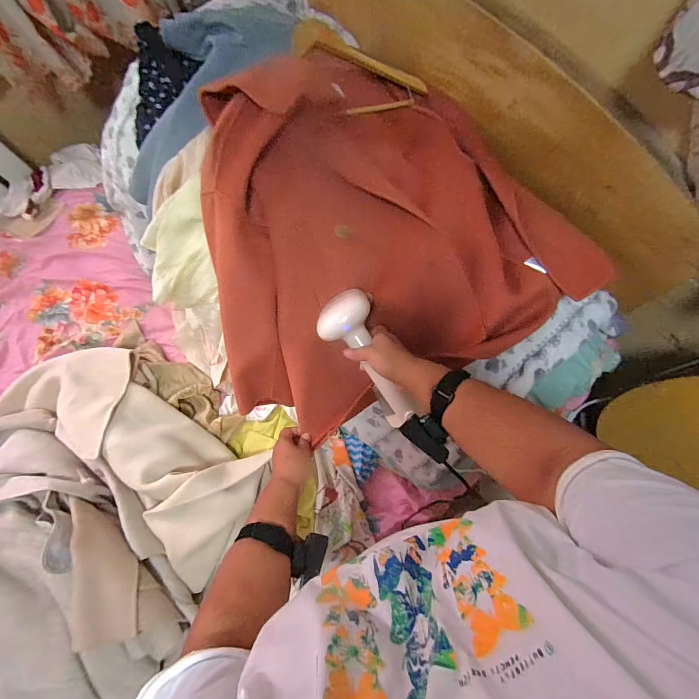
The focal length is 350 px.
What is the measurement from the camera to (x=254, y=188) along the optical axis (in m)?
0.573

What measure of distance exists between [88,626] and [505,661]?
30.34 inches

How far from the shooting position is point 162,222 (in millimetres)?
655

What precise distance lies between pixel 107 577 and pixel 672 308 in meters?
1.239

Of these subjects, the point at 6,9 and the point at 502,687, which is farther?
the point at 6,9

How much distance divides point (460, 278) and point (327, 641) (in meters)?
0.524

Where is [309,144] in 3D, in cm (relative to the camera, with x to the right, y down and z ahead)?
(-6.6, -34.1, 58.1)

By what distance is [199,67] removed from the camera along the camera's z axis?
621 mm

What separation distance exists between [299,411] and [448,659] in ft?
1.490

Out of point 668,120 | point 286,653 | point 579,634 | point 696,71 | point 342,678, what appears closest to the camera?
point 579,634

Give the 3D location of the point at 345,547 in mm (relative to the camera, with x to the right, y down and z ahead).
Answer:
(-9, 437, 771)

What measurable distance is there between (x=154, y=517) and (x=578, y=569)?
30.29 inches

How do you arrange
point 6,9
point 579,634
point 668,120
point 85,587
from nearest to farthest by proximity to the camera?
point 579,634 < point 668,120 < point 85,587 < point 6,9

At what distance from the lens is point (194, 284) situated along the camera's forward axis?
70.1 centimetres

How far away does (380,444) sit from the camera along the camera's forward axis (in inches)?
29.78

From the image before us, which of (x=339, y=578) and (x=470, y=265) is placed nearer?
(x=339, y=578)

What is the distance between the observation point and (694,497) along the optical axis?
24.0 centimetres

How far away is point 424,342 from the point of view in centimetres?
62.0

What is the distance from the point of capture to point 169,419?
0.802 meters

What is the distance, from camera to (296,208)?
0.595 metres

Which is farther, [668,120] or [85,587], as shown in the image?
[85,587]

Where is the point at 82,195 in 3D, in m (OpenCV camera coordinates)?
(-0.795, -0.457, 1.037)

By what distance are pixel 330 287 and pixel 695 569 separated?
0.550m
